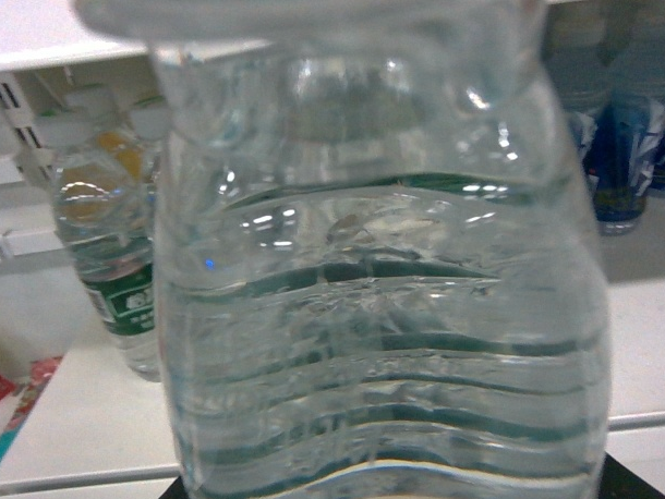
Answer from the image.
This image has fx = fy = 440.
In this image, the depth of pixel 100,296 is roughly 31.5 centimeters.
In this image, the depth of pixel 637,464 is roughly 30.3 centimeters.
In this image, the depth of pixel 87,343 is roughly 42.9 centimeters.
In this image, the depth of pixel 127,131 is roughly 33.6 centimeters.
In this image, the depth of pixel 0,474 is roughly 32.2 centimeters.
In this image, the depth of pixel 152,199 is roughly 28.6 centimeters.
